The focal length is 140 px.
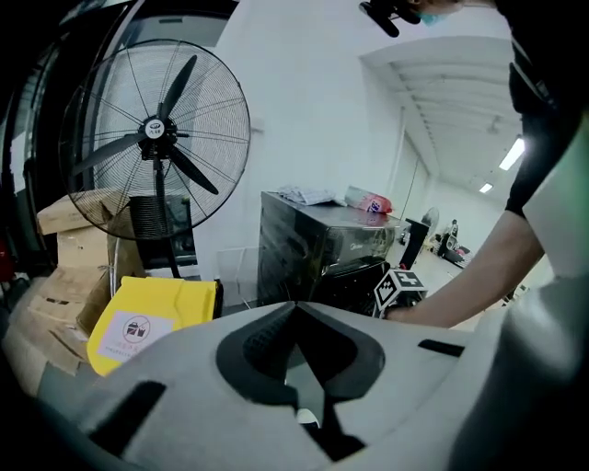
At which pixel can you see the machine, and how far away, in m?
(322, 249), 0.295 m

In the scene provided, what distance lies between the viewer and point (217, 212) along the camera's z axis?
0.81 meters

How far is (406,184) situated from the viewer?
2493mm

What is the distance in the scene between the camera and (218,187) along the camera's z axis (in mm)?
557

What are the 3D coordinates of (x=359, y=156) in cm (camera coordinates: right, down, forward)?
(67.0, -80.3, 123.7)

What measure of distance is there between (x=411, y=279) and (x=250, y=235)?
0.95 metres

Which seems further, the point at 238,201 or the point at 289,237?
the point at 238,201

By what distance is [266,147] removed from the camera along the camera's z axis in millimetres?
802

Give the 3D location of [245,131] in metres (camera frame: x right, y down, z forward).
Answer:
(-0.221, -0.473, 0.524)

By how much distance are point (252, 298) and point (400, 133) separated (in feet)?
9.18

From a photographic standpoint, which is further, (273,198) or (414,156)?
(414,156)

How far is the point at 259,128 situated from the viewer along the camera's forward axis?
2.388 feet

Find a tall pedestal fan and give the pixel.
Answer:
(157, 139)

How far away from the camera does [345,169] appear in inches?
47.51

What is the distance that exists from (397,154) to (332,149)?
140.7 centimetres

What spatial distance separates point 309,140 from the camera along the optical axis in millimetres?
915

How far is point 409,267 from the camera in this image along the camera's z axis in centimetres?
183.6

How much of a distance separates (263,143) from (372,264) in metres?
0.90

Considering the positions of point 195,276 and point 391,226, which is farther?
point 195,276
